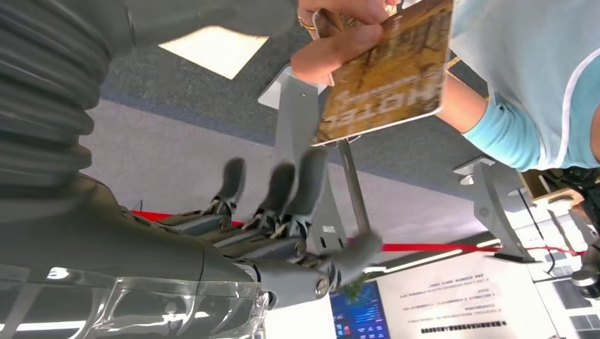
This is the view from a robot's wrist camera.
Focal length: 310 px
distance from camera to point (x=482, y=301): 207 in
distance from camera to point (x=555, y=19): 19 in
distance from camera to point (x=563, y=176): 59 in
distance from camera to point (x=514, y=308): 193 in
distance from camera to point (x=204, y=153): 87 in
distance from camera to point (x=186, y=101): 67 in
